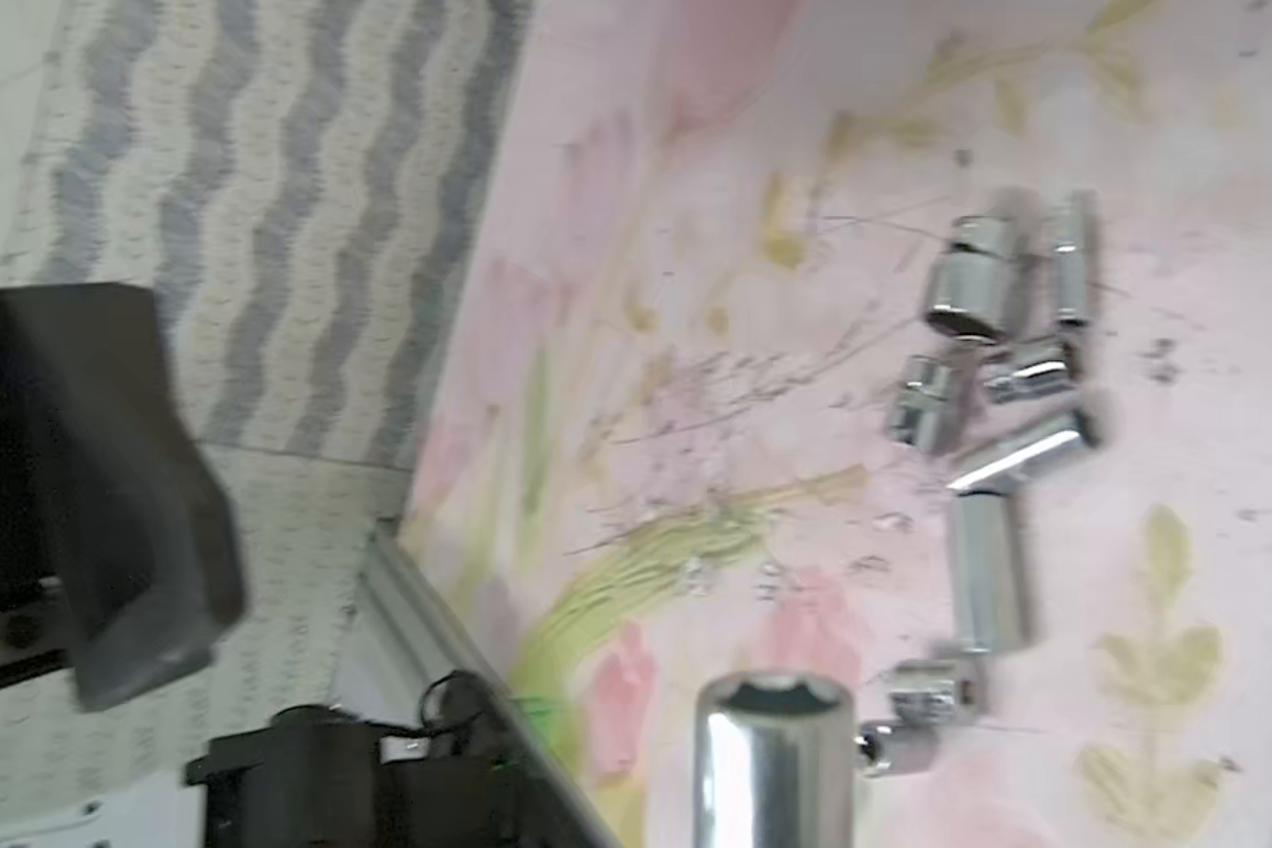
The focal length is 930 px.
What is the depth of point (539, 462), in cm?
55.6
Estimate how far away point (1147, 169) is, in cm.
29.1
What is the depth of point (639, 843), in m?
0.43
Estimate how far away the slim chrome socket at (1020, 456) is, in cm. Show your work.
Actual size ≈ 5.0 cm
Edges: (949, 488), (1092, 425)
Size in the image = √((1092 − 949)² + (488 − 425)²) = 156 px
Distance = focal length × actual size ÷ size in the image = 930 × 5.0 ÷ 156 = 29.8 cm
